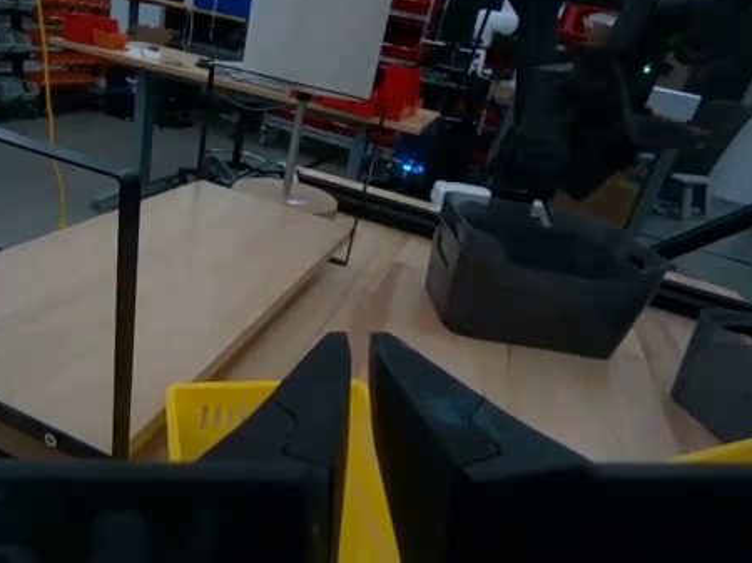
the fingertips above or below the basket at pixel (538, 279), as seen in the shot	below
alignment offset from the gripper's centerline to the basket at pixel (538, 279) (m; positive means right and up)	0.191, -0.124
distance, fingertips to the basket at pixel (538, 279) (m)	0.429
